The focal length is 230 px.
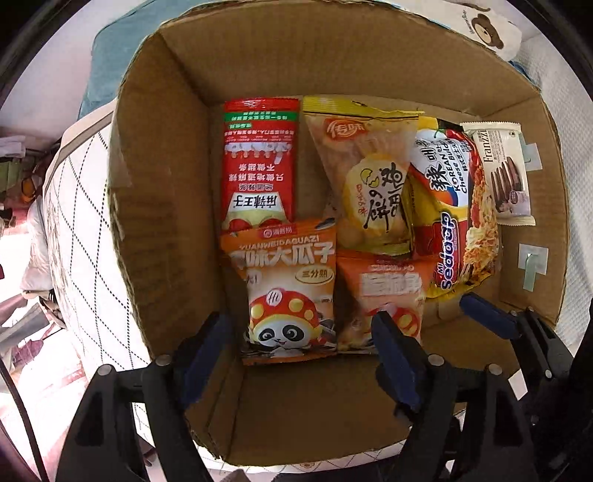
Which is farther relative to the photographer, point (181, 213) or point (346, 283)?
point (346, 283)

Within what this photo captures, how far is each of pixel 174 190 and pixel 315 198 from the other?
0.101 m

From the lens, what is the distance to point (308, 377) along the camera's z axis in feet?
0.542

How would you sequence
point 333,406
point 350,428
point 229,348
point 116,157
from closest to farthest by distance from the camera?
1. point 116,157
2. point 350,428
3. point 333,406
4. point 229,348

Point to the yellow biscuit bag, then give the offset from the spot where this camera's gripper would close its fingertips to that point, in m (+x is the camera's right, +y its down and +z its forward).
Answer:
[367,178], offset (0.044, -0.081, 0.006)

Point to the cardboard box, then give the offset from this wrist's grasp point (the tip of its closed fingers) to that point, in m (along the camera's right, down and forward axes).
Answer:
(163,193), offset (-0.070, -0.065, -0.030)

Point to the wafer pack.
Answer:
(500, 171)

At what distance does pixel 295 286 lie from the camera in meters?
0.148

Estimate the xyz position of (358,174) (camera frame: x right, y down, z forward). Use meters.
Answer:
(0.037, -0.048, 0.135)

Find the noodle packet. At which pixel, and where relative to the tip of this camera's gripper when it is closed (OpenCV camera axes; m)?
[456, 208], offset (0.125, -0.069, 0.016)

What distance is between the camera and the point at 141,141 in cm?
8.0

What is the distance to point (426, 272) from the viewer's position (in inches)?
5.87

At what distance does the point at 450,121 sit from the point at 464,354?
0.758 feet

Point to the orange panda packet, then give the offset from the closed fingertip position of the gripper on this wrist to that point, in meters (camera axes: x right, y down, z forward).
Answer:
(289, 293), offset (-0.006, -0.007, 0.017)

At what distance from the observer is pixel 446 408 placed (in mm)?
47

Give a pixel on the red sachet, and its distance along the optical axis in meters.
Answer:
(259,159), 0.156 meters

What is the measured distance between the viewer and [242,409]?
0.134 m

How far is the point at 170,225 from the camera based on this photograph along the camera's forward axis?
107 millimetres

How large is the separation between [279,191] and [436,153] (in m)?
0.133

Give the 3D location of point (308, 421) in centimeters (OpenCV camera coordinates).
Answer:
(0.6, 11.2, 12.0)

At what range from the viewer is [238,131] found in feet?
0.496

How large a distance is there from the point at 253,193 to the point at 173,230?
0.068 meters

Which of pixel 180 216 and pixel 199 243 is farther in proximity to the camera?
pixel 199 243
